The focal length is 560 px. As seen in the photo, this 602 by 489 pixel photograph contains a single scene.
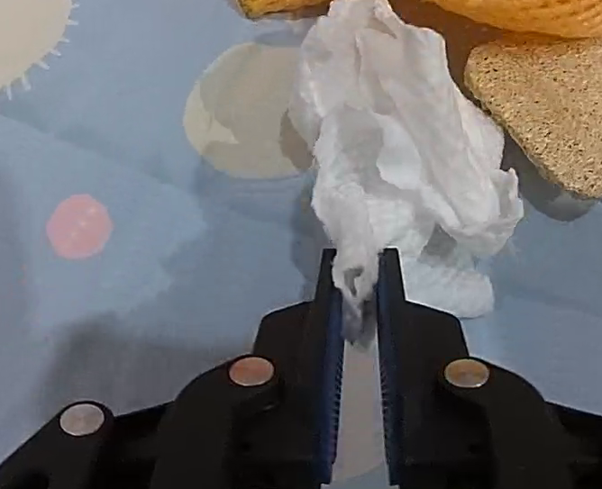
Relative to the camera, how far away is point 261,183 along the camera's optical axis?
0.168 m

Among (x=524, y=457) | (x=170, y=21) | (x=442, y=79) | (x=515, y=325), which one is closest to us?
(x=524, y=457)

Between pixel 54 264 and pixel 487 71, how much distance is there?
14.7 centimetres

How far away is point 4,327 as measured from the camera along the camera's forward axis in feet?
0.466

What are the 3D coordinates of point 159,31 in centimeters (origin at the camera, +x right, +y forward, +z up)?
(-5.1, 18.1, 7.3)

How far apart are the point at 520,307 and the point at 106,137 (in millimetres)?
140

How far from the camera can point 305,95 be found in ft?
0.472

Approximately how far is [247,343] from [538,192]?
0.110 meters

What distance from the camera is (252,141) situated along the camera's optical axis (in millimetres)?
172

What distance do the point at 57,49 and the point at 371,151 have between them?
0.386 feet

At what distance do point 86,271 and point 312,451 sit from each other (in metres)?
0.102

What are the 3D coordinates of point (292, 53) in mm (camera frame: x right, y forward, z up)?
(-4, 185, 66)

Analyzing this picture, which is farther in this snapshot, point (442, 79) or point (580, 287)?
point (580, 287)

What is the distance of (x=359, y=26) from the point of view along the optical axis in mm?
134

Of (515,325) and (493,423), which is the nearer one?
(493,423)

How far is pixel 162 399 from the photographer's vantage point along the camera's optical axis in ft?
0.469

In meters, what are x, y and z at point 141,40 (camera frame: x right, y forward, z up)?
(-0.057, 0.179, 0.069)

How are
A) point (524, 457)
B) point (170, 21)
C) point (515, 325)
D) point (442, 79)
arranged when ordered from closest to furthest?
point (524, 457), point (442, 79), point (515, 325), point (170, 21)

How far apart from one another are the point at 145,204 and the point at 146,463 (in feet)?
0.325

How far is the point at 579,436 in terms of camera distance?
0.231 feet

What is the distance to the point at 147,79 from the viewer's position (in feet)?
0.571

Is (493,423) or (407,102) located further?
(407,102)

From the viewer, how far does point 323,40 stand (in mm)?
139
